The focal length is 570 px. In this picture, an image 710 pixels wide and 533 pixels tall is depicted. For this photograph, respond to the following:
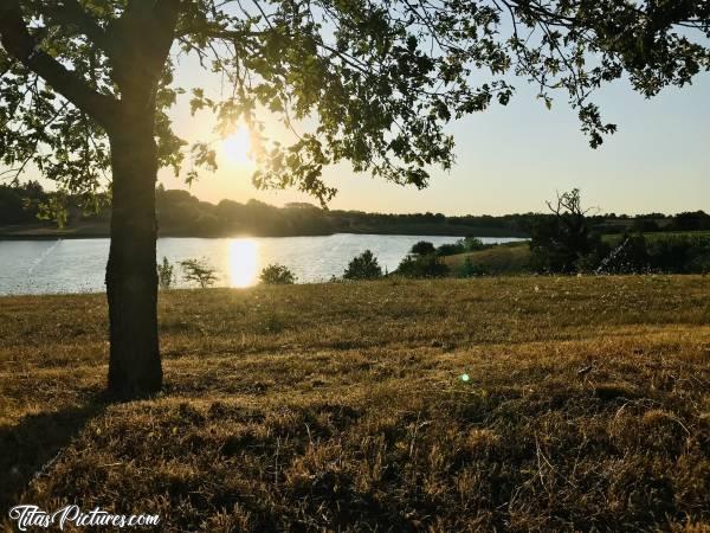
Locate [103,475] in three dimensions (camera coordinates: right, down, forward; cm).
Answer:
(-216, 179, 489)

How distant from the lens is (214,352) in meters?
12.4

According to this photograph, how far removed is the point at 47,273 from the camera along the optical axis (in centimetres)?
6312

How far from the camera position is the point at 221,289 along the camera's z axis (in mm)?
25875

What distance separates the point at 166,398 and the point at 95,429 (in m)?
1.66

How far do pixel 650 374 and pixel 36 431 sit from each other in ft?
23.9

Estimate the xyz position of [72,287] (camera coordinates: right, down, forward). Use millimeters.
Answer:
(-23619, 1733, 47656)

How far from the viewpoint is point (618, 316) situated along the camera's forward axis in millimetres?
15148

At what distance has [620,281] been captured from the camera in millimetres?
22578

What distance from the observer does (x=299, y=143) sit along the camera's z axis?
29.8ft

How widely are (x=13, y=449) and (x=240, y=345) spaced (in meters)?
7.33

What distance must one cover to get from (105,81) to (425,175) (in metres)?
6.44

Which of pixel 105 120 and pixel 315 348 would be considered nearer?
pixel 105 120

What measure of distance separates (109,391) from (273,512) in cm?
516

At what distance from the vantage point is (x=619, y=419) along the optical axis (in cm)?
577

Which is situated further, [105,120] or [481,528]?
[105,120]

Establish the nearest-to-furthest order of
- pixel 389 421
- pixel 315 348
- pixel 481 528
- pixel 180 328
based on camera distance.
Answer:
pixel 481 528
pixel 389 421
pixel 315 348
pixel 180 328

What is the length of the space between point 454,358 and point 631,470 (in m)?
4.65

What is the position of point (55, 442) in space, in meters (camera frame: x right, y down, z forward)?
(-2.96, 1.73, 5.62)

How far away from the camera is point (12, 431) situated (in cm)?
605

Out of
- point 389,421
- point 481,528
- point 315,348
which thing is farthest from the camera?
point 315,348

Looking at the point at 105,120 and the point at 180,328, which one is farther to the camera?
the point at 180,328

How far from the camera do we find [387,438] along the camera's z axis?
5590 millimetres
